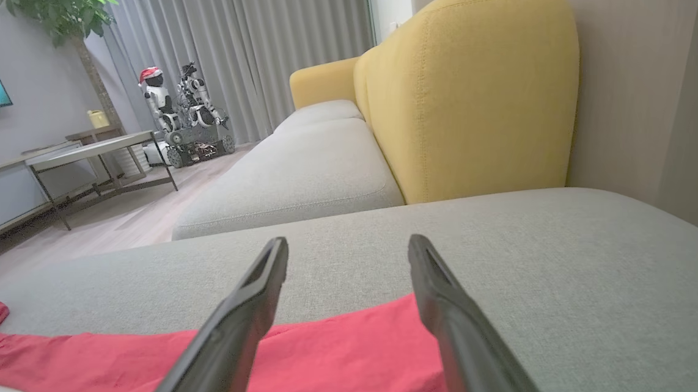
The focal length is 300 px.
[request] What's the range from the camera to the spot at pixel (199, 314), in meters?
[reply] 0.298 m.
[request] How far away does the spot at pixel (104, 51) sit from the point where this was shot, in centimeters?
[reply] 344.4 cm.
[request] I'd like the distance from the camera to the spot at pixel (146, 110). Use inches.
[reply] 148.7 in.
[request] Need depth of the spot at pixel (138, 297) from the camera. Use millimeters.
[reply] 345 mm.
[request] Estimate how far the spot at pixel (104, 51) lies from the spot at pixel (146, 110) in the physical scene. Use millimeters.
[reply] 730 mm.
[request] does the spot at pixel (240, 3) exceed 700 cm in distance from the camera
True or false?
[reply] False.
